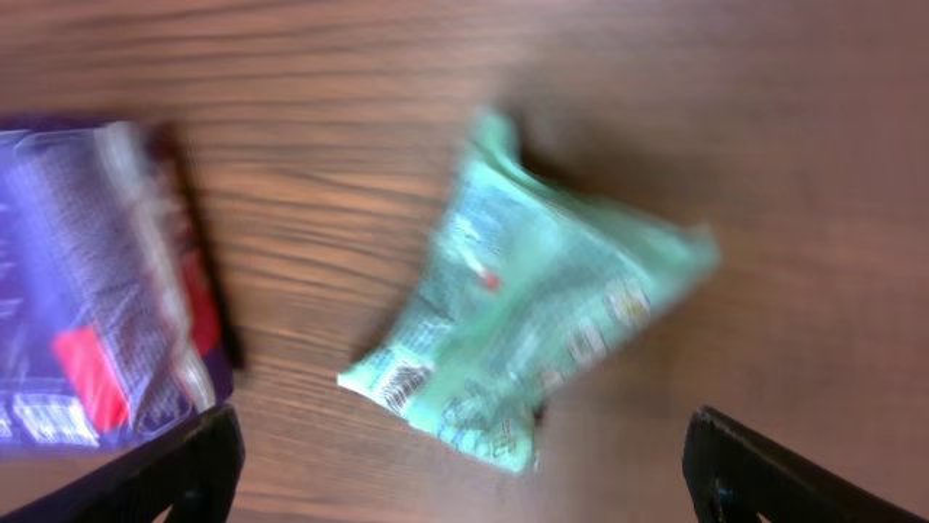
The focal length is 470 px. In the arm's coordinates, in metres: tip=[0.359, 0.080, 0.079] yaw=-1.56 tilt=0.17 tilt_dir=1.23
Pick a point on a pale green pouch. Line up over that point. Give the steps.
Pale green pouch: pixel (559, 269)
Spot straight below the gripper: (490, 301)
Offset right in the picture: about 0.020 m
Offset up in the picture: about 0.014 m
Picture right, in the arm's axes = (cos(yaw), sin(yaw)) = (cos(-1.56), sin(-1.56)) = (0.011, -1.000)
Picture up, in the arm's axes = (-sin(yaw), cos(yaw)) = (1.000, 0.011)
Move = offset right * picture right + offset up * picture up = 0.020 * (0.011, -1.000) + 0.014 * (1.000, 0.011) = (0.014, -0.020) m
Goal = tip + move = (0.359, 0.080) + (0.014, -0.020) = (0.373, 0.060) m
Length of the move = sqrt(0.014^2 + (-0.020)^2) = 0.024 m
Already lined up (within 0.02 m)? 0.024 >= 0.02, so no
